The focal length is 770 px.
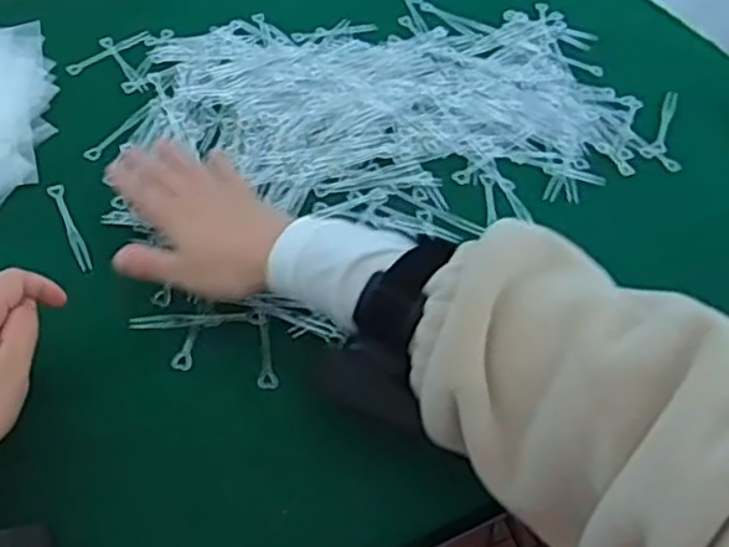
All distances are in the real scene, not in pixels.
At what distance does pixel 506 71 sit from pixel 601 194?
0.463ft

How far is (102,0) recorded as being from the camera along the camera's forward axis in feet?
2.23

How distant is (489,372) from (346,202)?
0.747 feet

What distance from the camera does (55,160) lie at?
1.817 ft

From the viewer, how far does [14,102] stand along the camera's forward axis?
22.02 inches

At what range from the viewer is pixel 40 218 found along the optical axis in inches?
20.35

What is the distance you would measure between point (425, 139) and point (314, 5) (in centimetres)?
20.2

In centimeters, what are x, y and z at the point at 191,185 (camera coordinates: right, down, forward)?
(-11.7, -6.0, 50.2)

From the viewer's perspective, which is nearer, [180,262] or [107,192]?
[180,262]

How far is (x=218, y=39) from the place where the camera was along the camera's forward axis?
2.182 ft

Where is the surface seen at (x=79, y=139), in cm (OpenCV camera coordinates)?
(-22.3, -10.6, 57.1)

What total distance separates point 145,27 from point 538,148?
0.35 m

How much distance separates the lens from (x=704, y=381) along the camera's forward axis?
33.6 centimetres

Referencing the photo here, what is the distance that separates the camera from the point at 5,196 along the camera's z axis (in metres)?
0.52

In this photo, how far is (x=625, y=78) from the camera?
717 millimetres

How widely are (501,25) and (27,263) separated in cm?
49.0

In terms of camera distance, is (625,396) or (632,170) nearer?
(625,396)

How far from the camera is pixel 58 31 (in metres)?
0.64

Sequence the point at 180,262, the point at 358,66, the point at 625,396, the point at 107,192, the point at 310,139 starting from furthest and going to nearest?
the point at 358,66 → the point at 310,139 → the point at 107,192 → the point at 180,262 → the point at 625,396

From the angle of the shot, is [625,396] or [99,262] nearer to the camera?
[625,396]

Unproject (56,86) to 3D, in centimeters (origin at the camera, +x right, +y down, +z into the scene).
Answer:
(-25.3, -15.5, 59.6)

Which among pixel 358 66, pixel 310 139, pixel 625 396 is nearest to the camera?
pixel 625 396
